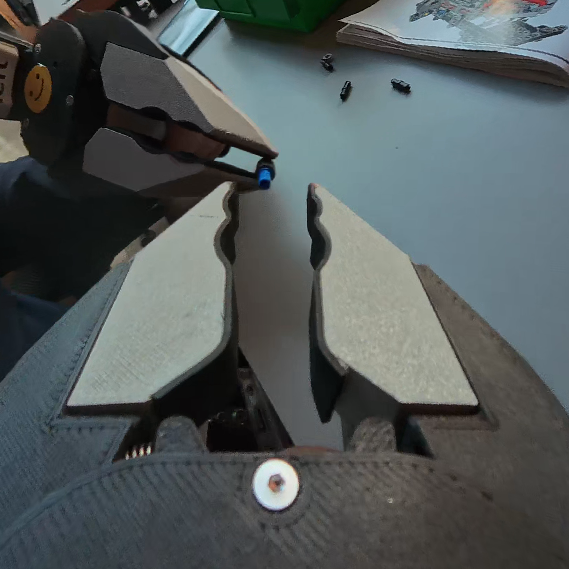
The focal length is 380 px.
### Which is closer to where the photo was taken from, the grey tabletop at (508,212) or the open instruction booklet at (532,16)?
The grey tabletop is closer to the camera.

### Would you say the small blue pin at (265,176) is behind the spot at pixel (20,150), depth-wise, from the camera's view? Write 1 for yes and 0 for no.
0

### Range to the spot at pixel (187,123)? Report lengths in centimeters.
I'd estimate 14.8 centimeters.

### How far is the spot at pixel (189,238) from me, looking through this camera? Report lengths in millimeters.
I'd estimate 101 millimeters.

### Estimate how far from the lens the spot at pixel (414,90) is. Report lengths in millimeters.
That's 248 millimeters.

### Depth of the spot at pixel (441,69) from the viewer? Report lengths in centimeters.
About 24.6 centimeters.

